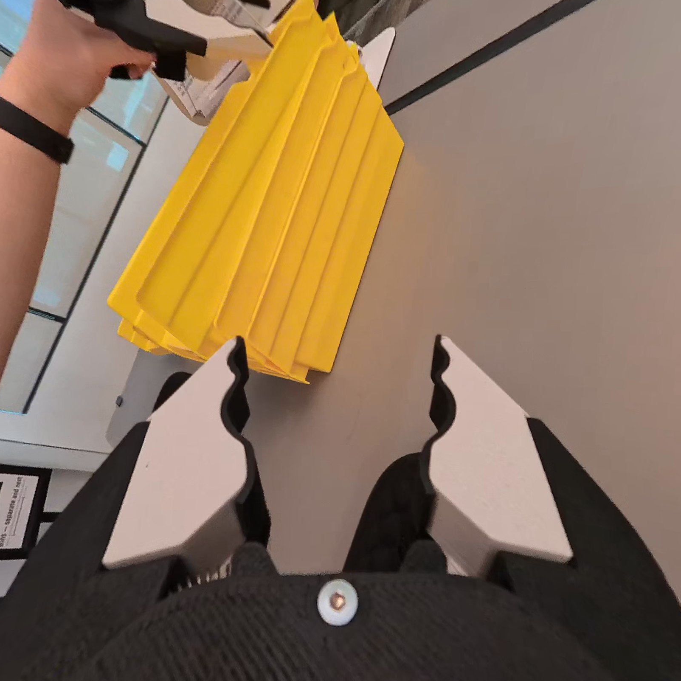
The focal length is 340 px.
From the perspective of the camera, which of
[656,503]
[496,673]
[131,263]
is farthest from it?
[131,263]

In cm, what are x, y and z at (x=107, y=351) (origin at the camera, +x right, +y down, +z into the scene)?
(-182.1, 10.8, 271.3)

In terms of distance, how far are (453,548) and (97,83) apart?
42.6 cm

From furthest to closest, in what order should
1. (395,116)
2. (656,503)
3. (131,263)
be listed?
1. (395,116)
2. (131,263)
3. (656,503)

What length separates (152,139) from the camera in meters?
2.94

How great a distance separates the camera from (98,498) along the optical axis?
6.8cm

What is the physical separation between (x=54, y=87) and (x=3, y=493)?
979 millimetres

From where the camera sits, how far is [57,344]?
2527 millimetres

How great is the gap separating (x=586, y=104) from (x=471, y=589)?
1.070 ft

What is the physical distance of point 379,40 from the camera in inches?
20.67

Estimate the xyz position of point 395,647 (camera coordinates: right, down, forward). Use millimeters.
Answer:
(7, 41, 43)

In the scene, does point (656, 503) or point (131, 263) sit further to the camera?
point (131, 263)

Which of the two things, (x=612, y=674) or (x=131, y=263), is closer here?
(x=612, y=674)

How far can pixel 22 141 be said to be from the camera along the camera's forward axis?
0.974 ft

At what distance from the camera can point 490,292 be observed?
0.812 ft

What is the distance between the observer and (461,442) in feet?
0.26

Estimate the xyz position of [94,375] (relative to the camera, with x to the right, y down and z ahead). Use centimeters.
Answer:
(-189.6, 29.0, 265.5)

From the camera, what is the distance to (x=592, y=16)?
280 mm

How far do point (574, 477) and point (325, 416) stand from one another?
259 millimetres

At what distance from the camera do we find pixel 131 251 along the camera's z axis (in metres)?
2.81

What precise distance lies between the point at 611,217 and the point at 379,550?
251 millimetres

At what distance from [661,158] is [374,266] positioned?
211mm

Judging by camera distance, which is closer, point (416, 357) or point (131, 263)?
point (416, 357)
